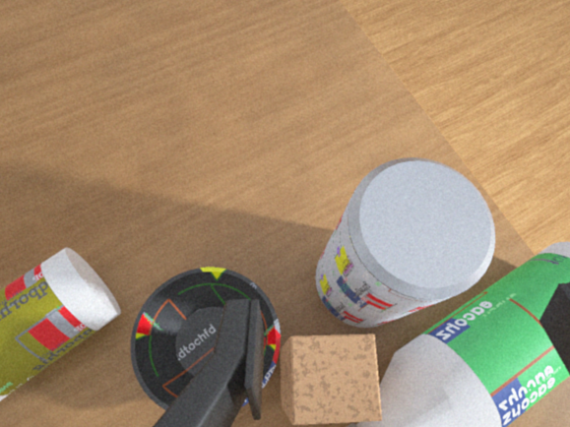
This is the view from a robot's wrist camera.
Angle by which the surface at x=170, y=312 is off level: 51 degrees
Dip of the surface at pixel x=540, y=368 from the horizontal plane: 21 degrees
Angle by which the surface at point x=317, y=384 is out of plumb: 90 degrees
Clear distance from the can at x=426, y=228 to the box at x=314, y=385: 1.7cm
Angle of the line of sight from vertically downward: 21 degrees
